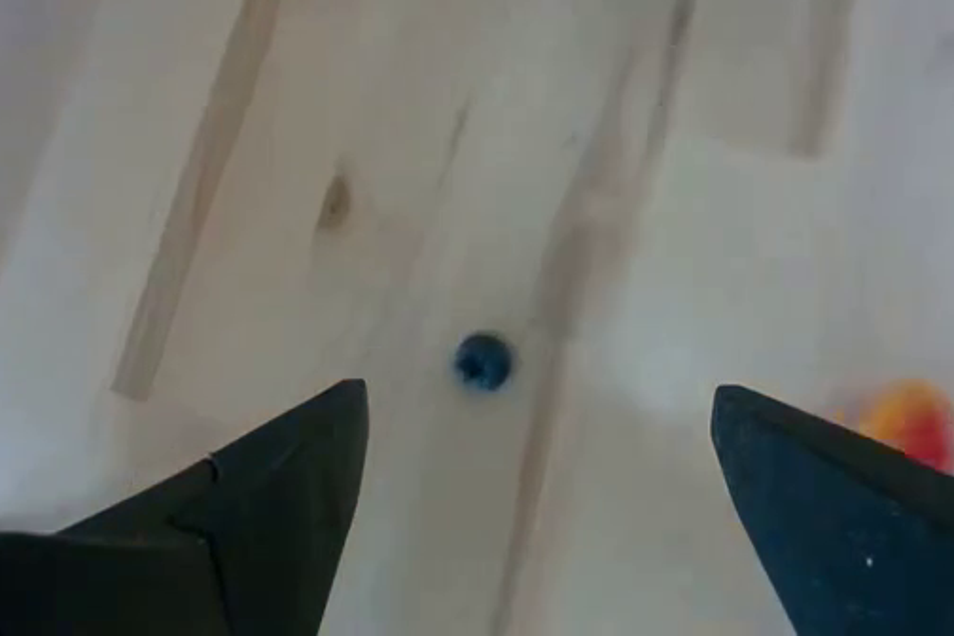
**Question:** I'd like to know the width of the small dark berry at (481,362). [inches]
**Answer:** 0.6 in

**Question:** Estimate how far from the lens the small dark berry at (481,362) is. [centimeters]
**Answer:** 16.0 cm

